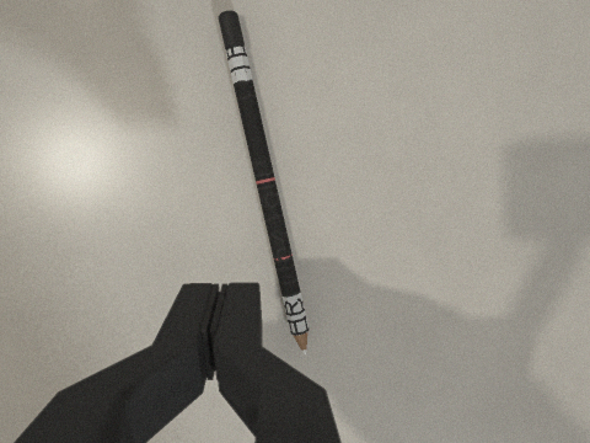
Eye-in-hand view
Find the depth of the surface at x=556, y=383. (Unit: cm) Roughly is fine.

About 22 centimetres from the camera.

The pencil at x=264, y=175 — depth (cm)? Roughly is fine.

About 20 centimetres.

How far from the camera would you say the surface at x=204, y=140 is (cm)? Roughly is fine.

About 20 centimetres from the camera.

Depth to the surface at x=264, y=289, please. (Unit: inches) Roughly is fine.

That's 8 inches.

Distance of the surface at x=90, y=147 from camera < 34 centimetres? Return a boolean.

True

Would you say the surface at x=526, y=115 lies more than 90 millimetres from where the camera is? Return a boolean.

True

